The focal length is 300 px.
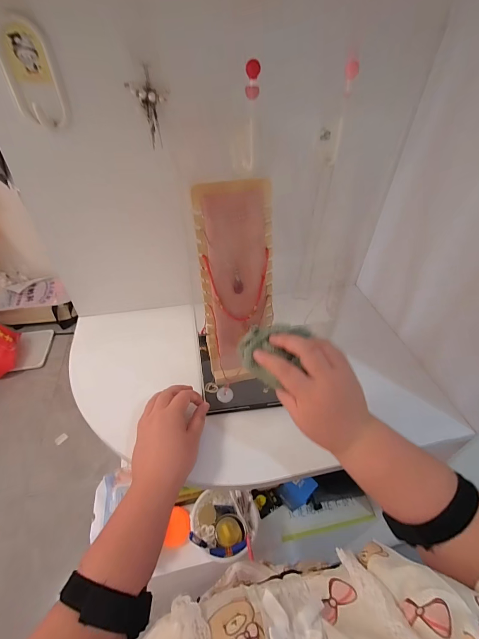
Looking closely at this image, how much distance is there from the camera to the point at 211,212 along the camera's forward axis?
34.5 centimetres

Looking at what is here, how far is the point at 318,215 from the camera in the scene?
19.89 inches

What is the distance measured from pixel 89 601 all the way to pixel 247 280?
0.347 metres

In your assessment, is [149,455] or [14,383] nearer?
[149,455]

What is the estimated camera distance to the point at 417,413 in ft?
1.566

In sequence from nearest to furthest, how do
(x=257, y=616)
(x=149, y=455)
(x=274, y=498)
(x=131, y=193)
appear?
1. (x=257, y=616)
2. (x=149, y=455)
3. (x=131, y=193)
4. (x=274, y=498)

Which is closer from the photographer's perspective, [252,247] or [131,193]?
[252,247]

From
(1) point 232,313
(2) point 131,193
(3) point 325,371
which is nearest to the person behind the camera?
(3) point 325,371

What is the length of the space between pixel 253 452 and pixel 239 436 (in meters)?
0.027

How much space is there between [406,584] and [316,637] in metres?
0.074

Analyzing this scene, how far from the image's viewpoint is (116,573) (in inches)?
10.59

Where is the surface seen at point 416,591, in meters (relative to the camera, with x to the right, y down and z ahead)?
(0.123, 0.189, 0.208)

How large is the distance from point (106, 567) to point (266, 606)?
0.488ft

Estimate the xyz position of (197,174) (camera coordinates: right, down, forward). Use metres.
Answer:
(-0.066, -0.229, 0.472)

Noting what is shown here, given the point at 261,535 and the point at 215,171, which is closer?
the point at 215,171

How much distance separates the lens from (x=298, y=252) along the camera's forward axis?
558 mm

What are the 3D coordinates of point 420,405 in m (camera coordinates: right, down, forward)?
(0.287, 0.137, 0.476)

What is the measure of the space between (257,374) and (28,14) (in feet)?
1.424

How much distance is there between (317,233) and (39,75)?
42.7cm

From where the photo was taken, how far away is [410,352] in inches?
20.82

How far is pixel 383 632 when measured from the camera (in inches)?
7.41

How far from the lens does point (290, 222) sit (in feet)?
1.735

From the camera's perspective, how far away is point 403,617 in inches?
7.74
